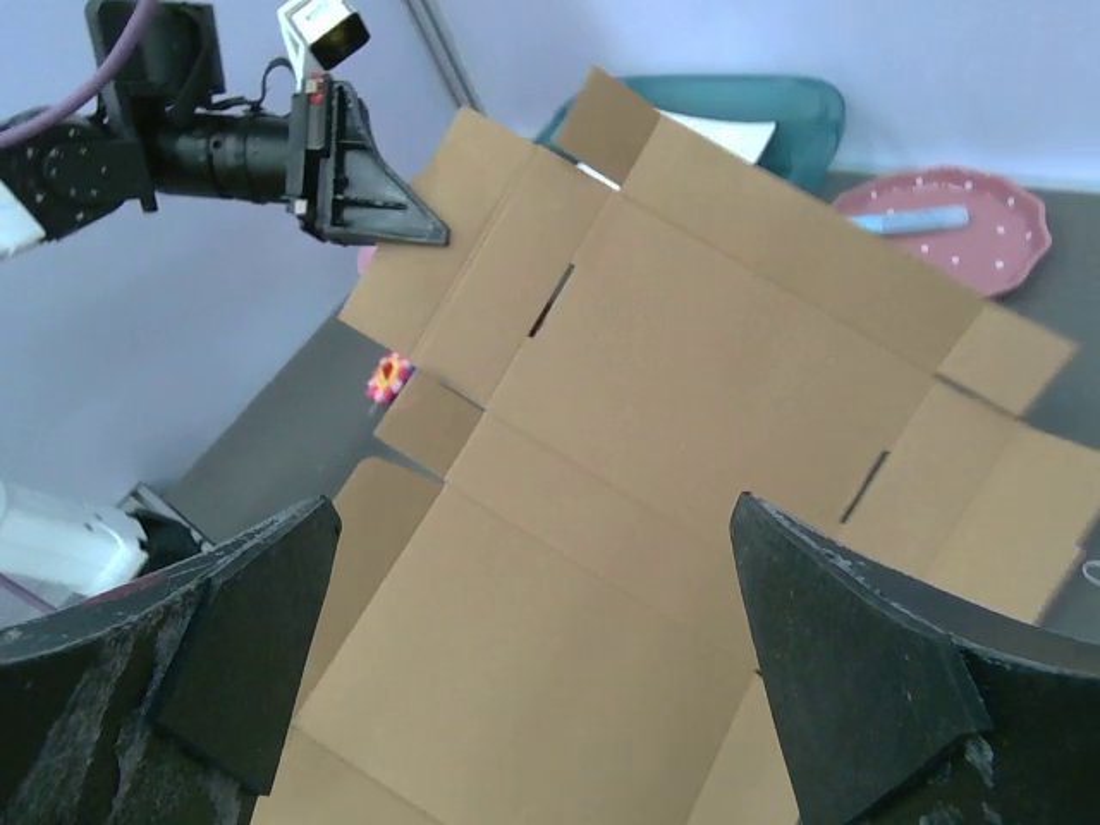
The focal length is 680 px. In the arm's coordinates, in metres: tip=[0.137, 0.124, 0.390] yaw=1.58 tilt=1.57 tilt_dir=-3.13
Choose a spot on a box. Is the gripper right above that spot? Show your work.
Box: pixel (666, 344)
Where the gripper would land: (741, 806)
Offset right in the image: about 0.012 m (measured in the arm's xy plane; from this camera angle, the point appears left of the landing spot)
Offset up in the image: about 0.255 m
Image right, in the arm's axes = (cos(yaw), sin(yaw)) = (cos(1.58), sin(1.58)) = (-0.009, 1.000)
Image up, in the arm's axes = (-sin(yaw), cos(yaw)) = (-1.000, -0.009)
Move = offset right * image right + offset up * image up = 0.012 * (-0.009, 1.000) + 0.255 * (-1.000, -0.009) = (-0.255, 0.010) m
Goal = tip + move = (0.137, 0.124) + (-0.255, 0.010) = (-0.118, 0.134) m
Distance to move = sqrt((-0.255)^2 + 0.010^2) = 0.255 m
Lined up (within 0.02 m)? 0.255 >= 0.02, so no
